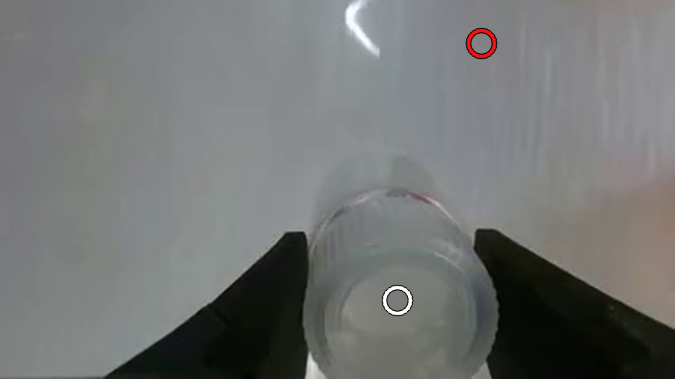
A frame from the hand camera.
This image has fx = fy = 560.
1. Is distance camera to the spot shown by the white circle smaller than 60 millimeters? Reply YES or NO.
NO
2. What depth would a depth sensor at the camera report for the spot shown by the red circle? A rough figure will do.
approximately 283 millimeters
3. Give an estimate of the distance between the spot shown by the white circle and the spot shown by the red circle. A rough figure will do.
approximately 224 millimeters
